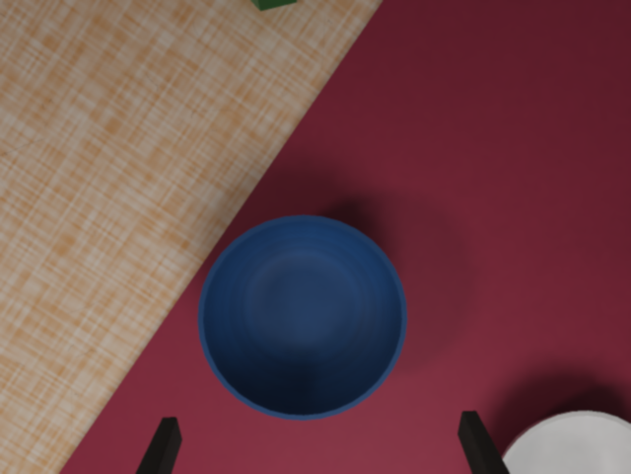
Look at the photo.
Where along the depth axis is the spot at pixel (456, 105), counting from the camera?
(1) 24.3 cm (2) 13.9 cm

1

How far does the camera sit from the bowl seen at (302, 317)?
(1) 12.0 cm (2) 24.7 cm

2

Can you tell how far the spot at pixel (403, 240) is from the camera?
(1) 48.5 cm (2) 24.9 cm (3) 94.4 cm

2

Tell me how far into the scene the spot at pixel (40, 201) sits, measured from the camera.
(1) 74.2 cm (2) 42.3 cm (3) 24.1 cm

3

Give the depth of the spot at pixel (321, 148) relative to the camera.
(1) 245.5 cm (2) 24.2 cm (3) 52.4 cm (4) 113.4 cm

2

